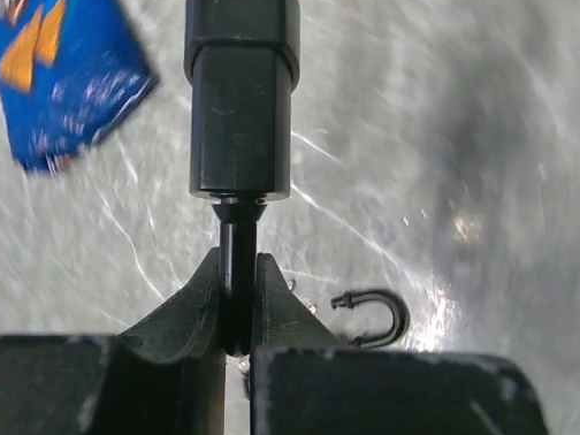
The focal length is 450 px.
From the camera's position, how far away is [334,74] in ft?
0.92

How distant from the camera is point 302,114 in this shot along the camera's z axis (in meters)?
0.29

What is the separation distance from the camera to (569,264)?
217mm

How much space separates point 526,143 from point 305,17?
0.510 feet

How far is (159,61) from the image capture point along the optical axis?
36.0 cm

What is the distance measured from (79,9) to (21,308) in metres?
0.31

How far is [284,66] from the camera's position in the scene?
9.7 centimetres

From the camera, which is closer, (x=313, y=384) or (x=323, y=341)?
(x=313, y=384)

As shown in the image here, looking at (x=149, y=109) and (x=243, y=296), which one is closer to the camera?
(x=243, y=296)

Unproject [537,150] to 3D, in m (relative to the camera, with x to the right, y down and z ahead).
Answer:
(0.120, -0.033, 0.224)

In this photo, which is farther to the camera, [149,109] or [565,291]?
[149,109]

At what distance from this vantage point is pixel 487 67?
23.5 cm

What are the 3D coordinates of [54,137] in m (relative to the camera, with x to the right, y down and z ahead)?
(-0.208, -0.071, 0.383)

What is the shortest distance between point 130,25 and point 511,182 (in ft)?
1.07

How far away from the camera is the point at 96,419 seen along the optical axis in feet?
0.10

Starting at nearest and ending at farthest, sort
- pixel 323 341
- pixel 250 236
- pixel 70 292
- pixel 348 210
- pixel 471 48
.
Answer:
pixel 323 341 → pixel 250 236 → pixel 471 48 → pixel 348 210 → pixel 70 292

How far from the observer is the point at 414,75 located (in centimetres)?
25.4

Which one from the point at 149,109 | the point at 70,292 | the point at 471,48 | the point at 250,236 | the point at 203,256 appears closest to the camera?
the point at 250,236

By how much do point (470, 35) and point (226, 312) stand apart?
21.6cm

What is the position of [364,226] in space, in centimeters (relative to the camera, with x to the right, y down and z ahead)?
(4.3, 0.5, 26.8)

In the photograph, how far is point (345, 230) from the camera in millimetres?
274

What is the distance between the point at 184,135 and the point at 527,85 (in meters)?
0.23

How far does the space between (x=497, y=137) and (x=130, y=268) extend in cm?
29.0
